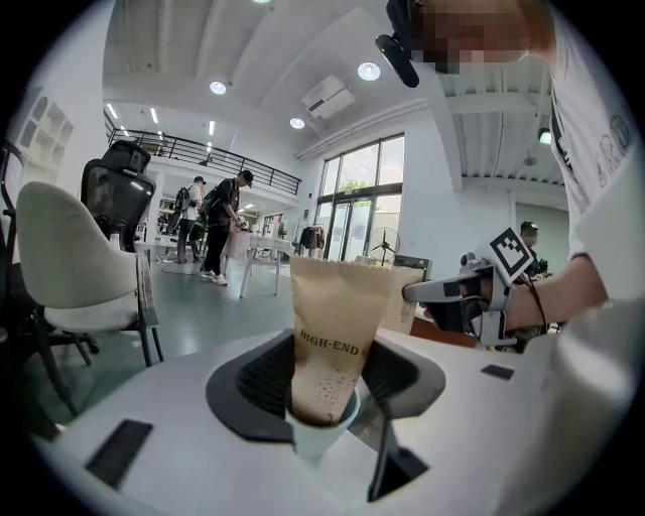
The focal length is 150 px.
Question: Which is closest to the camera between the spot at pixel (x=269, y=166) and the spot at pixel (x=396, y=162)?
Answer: The spot at pixel (x=396, y=162), it seems.

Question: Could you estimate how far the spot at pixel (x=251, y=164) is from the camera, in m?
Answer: Its depth is about 4.89 m.

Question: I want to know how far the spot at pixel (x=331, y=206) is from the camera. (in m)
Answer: 5.14 m or so.

